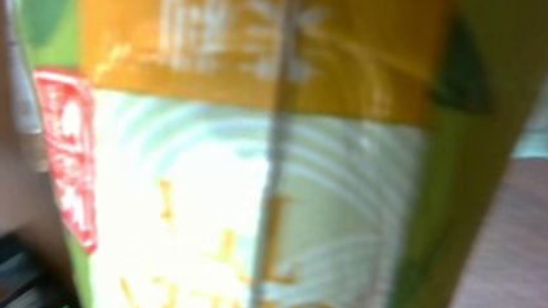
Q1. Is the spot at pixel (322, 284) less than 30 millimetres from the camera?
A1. No.

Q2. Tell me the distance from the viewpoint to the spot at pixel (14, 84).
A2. Maybe 394 millimetres.

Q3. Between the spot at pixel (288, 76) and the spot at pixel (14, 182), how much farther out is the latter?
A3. Around 436 millimetres, I think.

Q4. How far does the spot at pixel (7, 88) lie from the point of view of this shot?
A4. I'd estimate 410 millimetres.

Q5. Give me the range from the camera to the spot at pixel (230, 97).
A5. Roughly 49 millimetres from the viewpoint.

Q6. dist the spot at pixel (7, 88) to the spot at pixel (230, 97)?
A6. They're about 455 millimetres apart.

